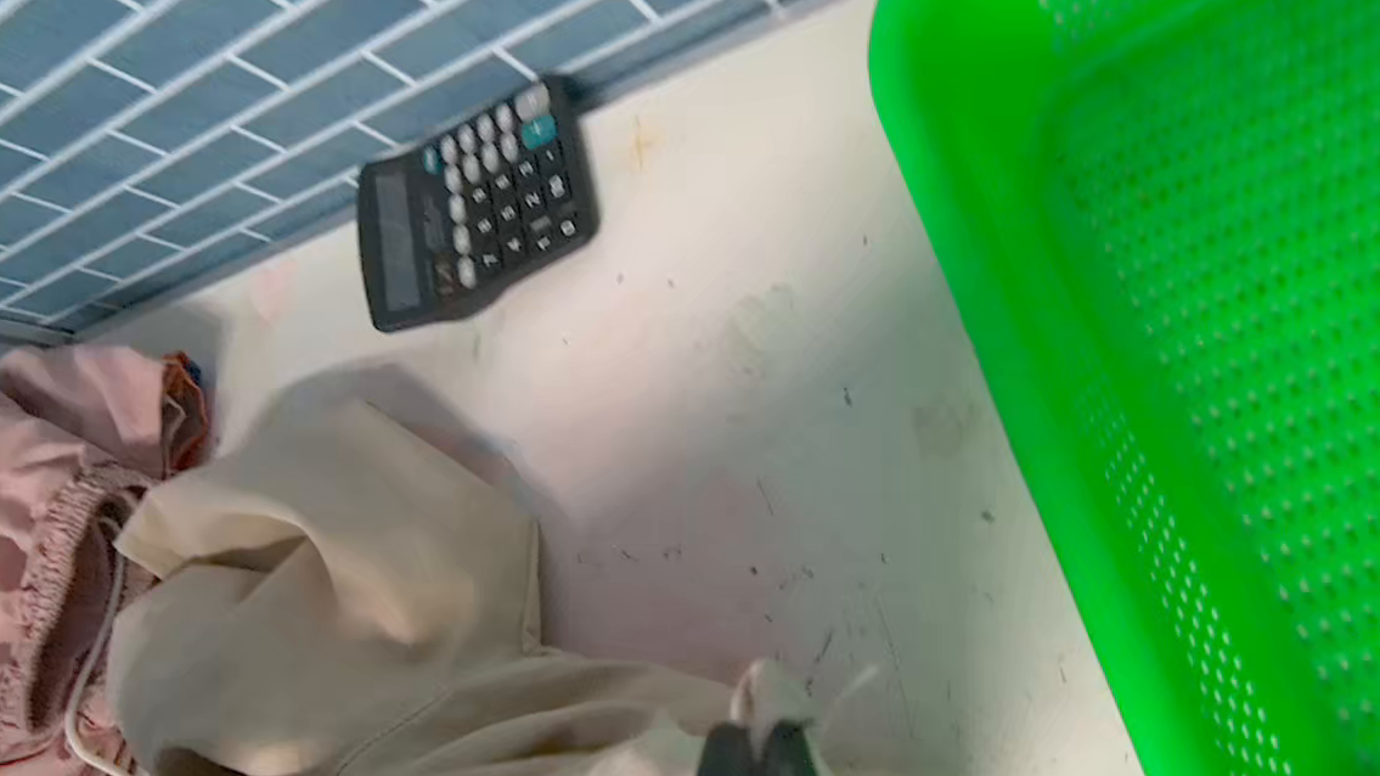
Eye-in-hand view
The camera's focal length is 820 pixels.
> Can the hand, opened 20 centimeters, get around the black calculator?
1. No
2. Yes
2. Yes
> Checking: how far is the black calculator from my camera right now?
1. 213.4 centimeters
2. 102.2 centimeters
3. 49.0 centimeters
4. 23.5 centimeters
3. 49.0 centimeters
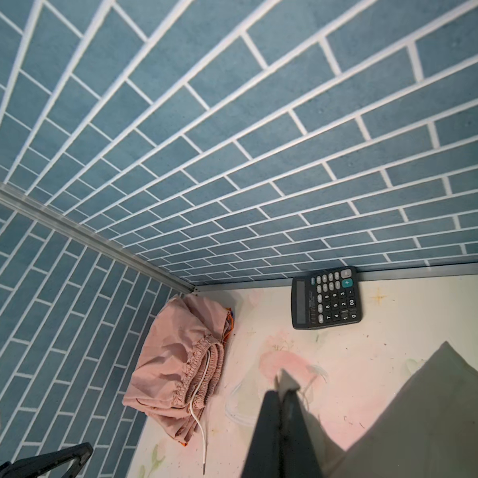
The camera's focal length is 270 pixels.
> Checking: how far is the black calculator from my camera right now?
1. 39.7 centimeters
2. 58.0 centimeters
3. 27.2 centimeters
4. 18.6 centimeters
2. 58.0 centimeters
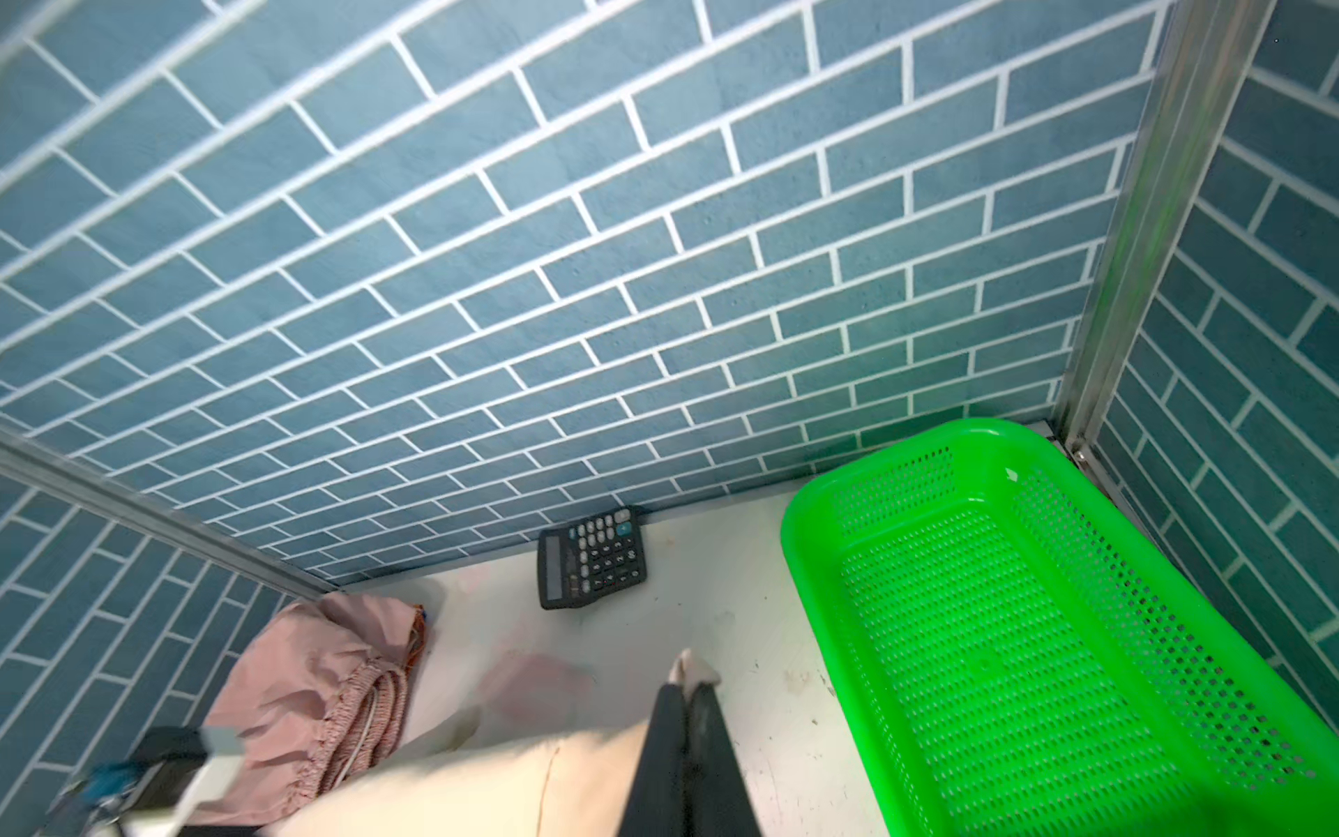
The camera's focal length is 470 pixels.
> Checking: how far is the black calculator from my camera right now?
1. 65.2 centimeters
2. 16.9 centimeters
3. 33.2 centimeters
1. 65.2 centimeters
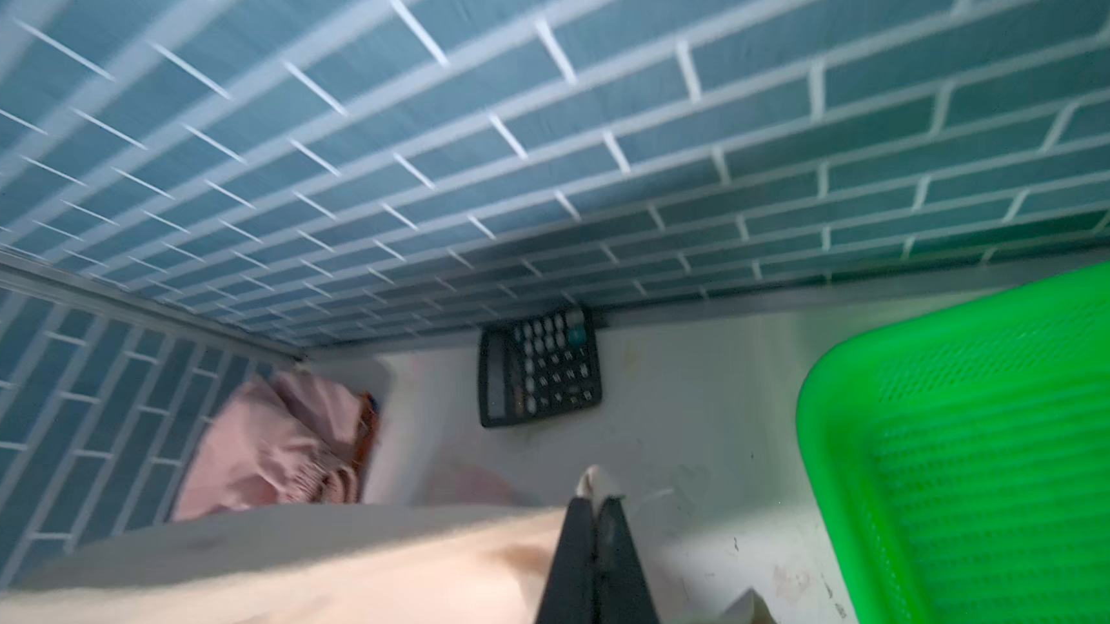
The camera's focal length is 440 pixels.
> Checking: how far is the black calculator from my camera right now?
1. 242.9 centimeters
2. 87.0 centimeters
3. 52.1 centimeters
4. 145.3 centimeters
3. 52.1 centimeters
